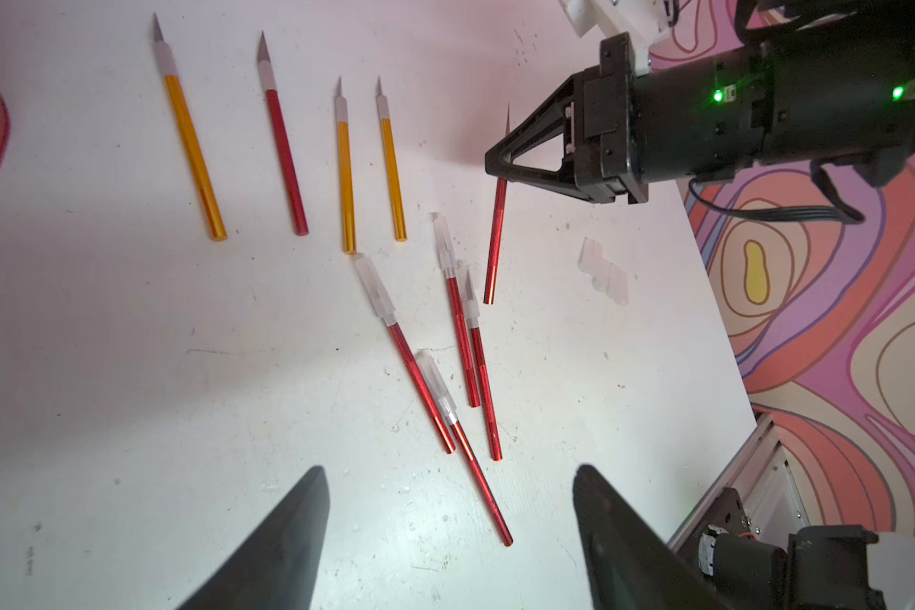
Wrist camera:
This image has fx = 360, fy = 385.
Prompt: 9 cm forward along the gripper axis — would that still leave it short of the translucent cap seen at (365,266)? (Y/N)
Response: Y

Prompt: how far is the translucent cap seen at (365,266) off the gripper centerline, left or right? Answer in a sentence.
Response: The side offset from the fingertips to the translucent cap seen at (365,266) works out to 2.3 in to the left.

